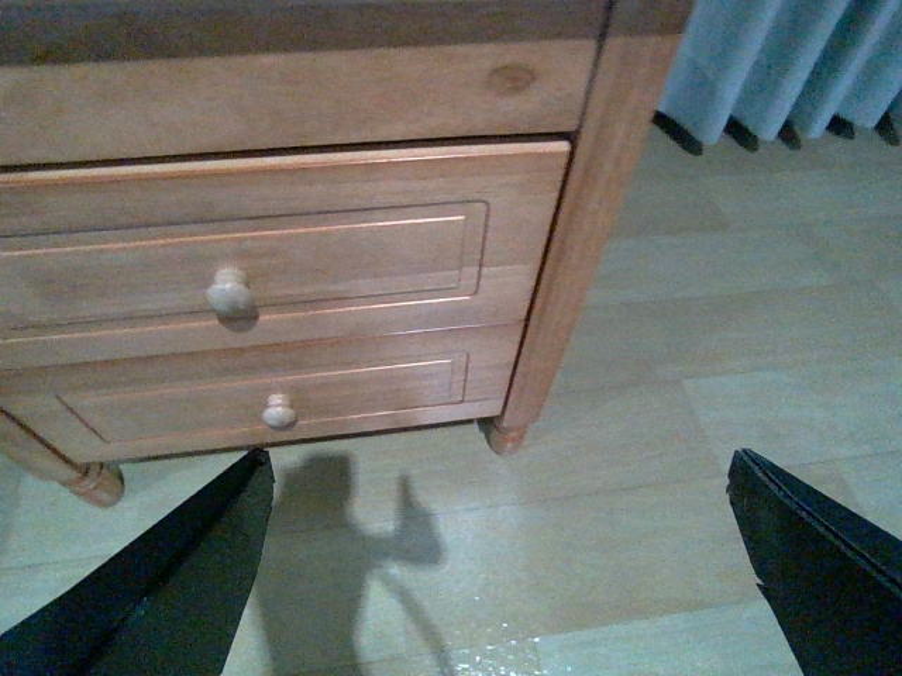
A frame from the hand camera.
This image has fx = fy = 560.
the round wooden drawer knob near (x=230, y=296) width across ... 2.3 cm
